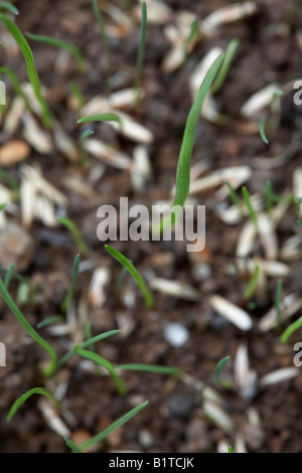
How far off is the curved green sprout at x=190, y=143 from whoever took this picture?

Somewhere near 12.7 centimetres.

